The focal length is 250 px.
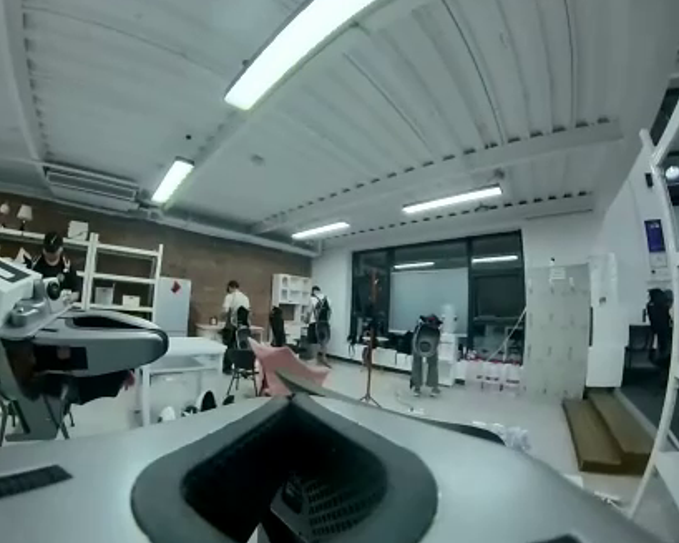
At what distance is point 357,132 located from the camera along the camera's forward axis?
2.34m

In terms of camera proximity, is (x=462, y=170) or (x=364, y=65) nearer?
(x=364, y=65)

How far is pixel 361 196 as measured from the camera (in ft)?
11.65

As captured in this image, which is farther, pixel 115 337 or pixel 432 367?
pixel 432 367

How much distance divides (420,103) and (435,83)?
0.24 metres

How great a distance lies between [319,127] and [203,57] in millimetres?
1211

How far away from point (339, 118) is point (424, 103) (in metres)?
0.76

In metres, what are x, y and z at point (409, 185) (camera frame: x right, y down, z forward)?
(0.893, -1.073, 3.102)

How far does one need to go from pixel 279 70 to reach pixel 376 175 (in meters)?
2.17

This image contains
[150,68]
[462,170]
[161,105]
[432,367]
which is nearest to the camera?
[150,68]

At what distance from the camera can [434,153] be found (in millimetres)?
2677

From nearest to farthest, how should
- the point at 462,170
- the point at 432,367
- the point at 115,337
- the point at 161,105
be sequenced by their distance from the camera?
1. the point at 115,337
2. the point at 161,105
3. the point at 462,170
4. the point at 432,367

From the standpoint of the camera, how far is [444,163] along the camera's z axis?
2.83 meters

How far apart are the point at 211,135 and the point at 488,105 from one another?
2635mm

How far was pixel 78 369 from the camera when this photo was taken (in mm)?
114

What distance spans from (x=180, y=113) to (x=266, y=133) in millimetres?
865

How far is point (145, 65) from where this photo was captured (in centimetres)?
119.7

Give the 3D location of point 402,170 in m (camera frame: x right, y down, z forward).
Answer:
(0.818, -1.263, 3.082)

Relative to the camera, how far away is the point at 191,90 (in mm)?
1571

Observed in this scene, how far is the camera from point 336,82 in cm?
170.1

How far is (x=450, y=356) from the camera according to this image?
4.02 meters

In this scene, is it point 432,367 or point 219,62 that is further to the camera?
point 432,367

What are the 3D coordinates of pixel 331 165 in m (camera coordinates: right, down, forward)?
(-0.074, -1.299, 2.965)
